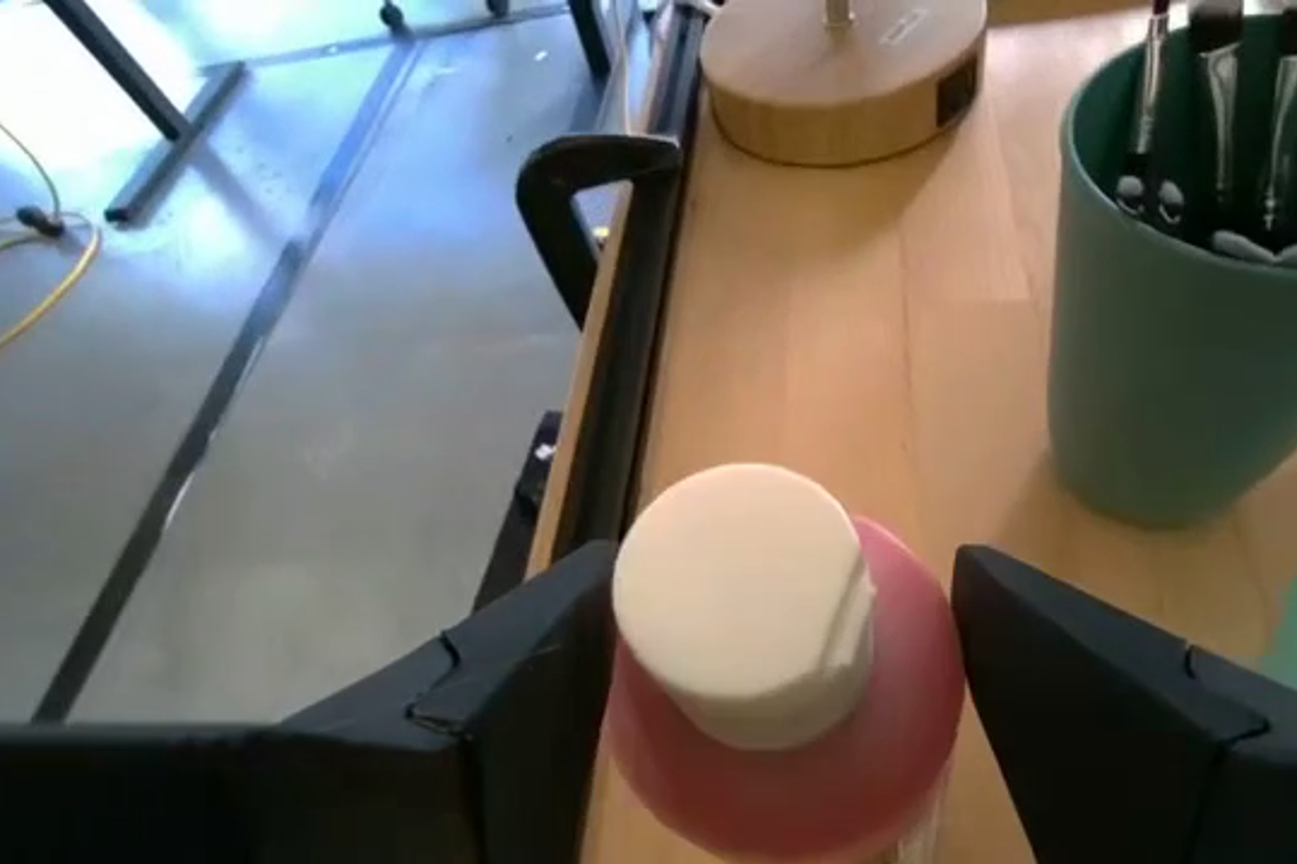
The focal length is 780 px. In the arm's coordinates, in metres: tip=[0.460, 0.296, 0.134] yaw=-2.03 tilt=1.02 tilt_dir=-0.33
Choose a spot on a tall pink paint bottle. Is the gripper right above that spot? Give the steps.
Tall pink paint bottle: pixel (764, 663)
Where the gripper would land: (784, 577)
Offset right in the picture ≈ -0.001 m
Offset up in the picture ≈ -0.021 m
Picture right, in the arm's axes = (cos(yaw), sin(yaw)) = (cos(-2.03), sin(-2.03)) = (-0.443, -0.896)
Picture up, in the arm's axes = (-sin(yaw), cos(yaw)) = (0.896, -0.443)
Move = offset right * picture right + offset up * picture up = -0.001 * (-0.443, -0.896) + (-0.021) * (0.896, -0.443) = (-0.018, 0.010) m
Goal = tip + move = (0.460, 0.296) + (-0.018, 0.010) = (0.442, 0.306) m
Length of the move = sqrt((-0.018)^2 + 0.010^2) = 0.021 m
Lined up (within 0.02 m)? 0.021 >= 0.02, so no
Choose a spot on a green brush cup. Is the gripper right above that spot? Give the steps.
Green brush cup: pixel (1242, 275)
Where the gripper would land: (784, 577)
Offset right in the picture ≈ 0.086 m
Offset up in the picture ≈ 0.059 m
Picture right, in the arm's axes = (cos(yaw), sin(yaw)) = (cos(-2.03), sin(-2.03)) = (-0.443, -0.896)
Picture up, in the arm's axes = (-sin(yaw), cos(yaw)) = (0.896, -0.443)
Move = offset right * picture right + offset up * picture up = 0.086 * (-0.443, -0.896) + 0.059 * (0.896, -0.443) = (0.015, -0.103) m
Goal = tip + move = (0.460, 0.296) + (0.015, -0.103) = (0.475, 0.193) m
Length of the move = sqrt(0.015^2 + (-0.103)^2) = 0.104 m
Lined up (within 0.02 m)? 0.104 >= 0.02, so no
